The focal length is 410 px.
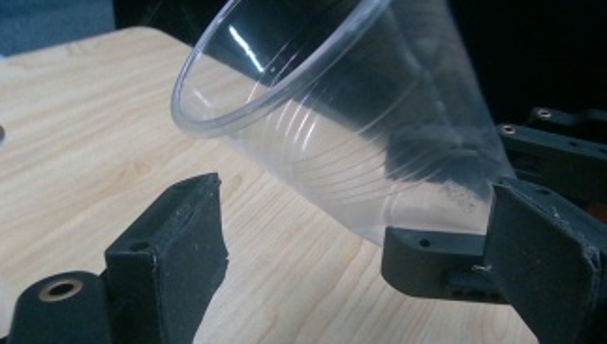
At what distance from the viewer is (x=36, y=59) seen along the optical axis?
39.8 cm

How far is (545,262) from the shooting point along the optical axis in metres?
0.074

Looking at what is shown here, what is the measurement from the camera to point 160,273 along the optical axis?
0.068 metres

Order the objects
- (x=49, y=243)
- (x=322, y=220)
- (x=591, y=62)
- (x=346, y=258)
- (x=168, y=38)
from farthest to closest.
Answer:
(x=591, y=62), (x=168, y=38), (x=322, y=220), (x=346, y=258), (x=49, y=243)

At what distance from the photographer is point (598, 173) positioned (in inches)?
5.72

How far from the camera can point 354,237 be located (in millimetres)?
311

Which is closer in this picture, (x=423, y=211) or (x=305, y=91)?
(x=305, y=91)

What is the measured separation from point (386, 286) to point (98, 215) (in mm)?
201

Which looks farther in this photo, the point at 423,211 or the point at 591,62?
the point at 591,62

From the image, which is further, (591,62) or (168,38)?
(591,62)

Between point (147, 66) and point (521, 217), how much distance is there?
424 mm

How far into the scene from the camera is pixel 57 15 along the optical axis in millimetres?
1754

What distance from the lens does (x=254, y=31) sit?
0.383 feet

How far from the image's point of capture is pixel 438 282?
4.66 inches

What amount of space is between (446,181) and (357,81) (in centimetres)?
4.6

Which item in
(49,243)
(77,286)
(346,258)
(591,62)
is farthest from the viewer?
(591,62)

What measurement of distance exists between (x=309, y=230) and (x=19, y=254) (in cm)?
18.2

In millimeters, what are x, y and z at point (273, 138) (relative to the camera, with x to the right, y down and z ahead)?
(-6, -7, 82)

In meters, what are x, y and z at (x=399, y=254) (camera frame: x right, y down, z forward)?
(0.028, 0.024, 0.119)

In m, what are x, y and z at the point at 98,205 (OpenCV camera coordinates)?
(-0.139, 0.023, 0.281)

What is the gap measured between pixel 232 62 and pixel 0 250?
0.708ft

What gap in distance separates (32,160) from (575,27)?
90.0cm

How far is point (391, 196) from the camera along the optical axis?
0.107 meters
